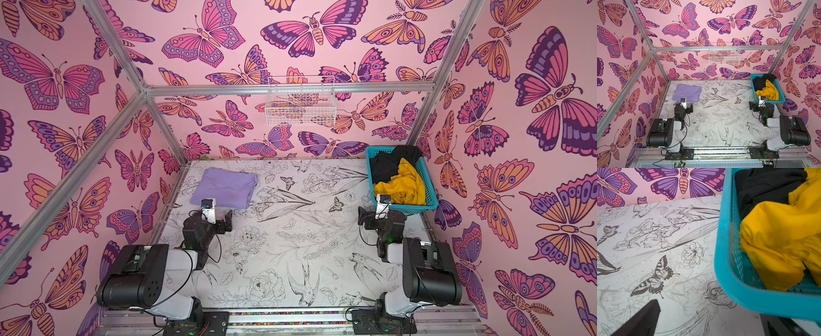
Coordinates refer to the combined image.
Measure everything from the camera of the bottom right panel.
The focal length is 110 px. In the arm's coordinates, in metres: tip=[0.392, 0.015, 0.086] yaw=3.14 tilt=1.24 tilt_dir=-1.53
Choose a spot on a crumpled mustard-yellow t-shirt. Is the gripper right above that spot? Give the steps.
Crumpled mustard-yellow t-shirt: at (799, 233)
Spot straight below the gripper: (716, 324)
Gap right in the picture ≈ 0.099 m
Gap up in the picture ≈ 0.060 m
Picture right, in the arm's axes = (cos(yaw), sin(yaw)) = (cos(3.14), sin(3.14)) = (-1.000, 0.002)
Picture up, in the arm's axes = (-sin(yaw), cos(yaw)) = (-0.002, -1.000)
Move = gap right · picture right + gap up · picture up = 0.099 · (-1.000, 0.002) + 0.060 · (-0.002, -1.000) = (-0.099, -0.060) m
Target = tip + move = (0.392, 0.015) + (-0.099, -0.060) = (0.293, -0.045) m
Distance to move = √((-0.099)² + (-0.060)²) = 0.116 m
Lined up (within 0.02 m)? 0.116 ≥ 0.02, so no
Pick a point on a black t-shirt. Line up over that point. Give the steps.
Black t-shirt: at (765, 181)
Spot straight below the gripper: (716, 324)
Gap right in the picture ≈ 0.104 m
Gap up in the picture ≈ 0.180 m
Picture right, in the arm's axes = (cos(yaw), sin(yaw)) = (cos(3.14), sin(3.14)) = (-1.000, 0.002)
Picture up, in the arm's axes = (-sin(yaw), cos(yaw)) = (-0.002, -1.000)
Move = gap right · picture right + gap up · picture up = 0.104 · (-1.000, 0.002) + 0.180 · (-0.002, -1.000) = (-0.104, -0.180) m
Target = tip + move = (0.392, 0.015) + (-0.104, -0.180) = (0.288, -0.165) m
Distance to move = √((-0.104)² + (-0.180)²) = 0.208 m
Lined up before the move (within 0.02 m)? 0.208 ≥ 0.02, so no
